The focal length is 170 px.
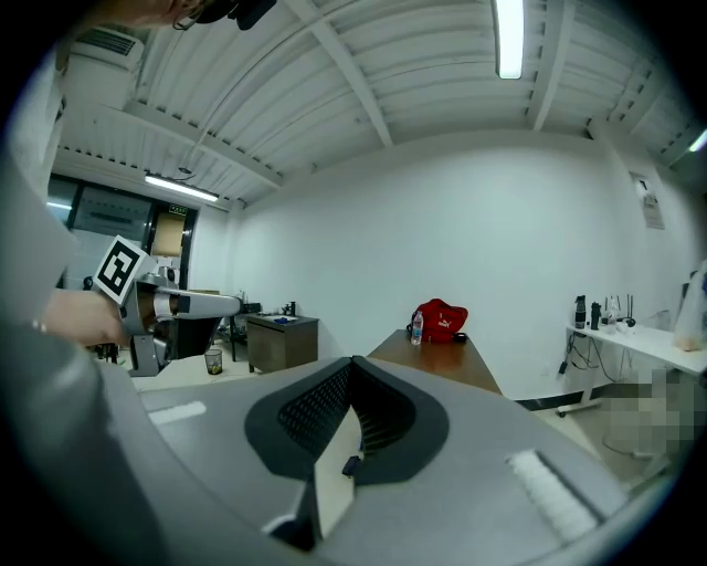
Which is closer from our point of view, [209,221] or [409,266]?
[409,266]

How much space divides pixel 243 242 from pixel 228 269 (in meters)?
0.620

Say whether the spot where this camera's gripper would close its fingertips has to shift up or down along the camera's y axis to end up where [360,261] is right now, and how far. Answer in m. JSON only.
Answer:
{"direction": "up", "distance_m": 0.216}

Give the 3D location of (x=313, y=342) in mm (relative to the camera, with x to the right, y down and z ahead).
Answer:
(-453, 708, 1744)

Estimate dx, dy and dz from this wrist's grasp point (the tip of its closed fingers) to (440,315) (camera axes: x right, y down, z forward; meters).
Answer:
(0.621, 0.217, 0.998)

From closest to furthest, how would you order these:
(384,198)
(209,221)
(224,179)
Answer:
(384,198)
(224,179)
(209,221)

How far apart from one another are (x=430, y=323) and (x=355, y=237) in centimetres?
108.5

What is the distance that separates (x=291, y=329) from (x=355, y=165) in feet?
6.421

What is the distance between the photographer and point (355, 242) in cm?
168.3

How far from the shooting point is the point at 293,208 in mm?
2187

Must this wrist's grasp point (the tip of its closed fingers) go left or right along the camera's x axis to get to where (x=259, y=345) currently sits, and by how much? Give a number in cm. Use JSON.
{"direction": "left", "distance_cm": 104.5}

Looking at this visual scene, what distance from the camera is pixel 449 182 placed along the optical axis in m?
1.289

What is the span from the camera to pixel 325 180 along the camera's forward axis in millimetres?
1962

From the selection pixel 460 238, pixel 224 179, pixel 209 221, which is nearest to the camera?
pixel 460 238

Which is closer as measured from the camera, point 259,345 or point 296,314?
point 259,345

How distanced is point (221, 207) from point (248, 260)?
147.4cm

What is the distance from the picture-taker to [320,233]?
1.904 meters

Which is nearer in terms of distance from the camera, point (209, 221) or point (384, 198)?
point (384, 198)

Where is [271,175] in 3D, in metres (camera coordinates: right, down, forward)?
(-1.291, -1.595, 2.204)

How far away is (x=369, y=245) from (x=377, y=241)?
88 millimetres

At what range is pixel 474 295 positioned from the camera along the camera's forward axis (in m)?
1.149

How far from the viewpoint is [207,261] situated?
265.6 cm

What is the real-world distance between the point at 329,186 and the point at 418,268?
1.459 meters

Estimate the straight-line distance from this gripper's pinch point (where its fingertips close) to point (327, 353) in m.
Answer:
1.820

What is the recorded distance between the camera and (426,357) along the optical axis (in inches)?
30.92

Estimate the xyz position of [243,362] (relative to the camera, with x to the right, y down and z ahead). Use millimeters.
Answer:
(-1549, 1179, 1945)

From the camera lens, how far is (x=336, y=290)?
1.743m
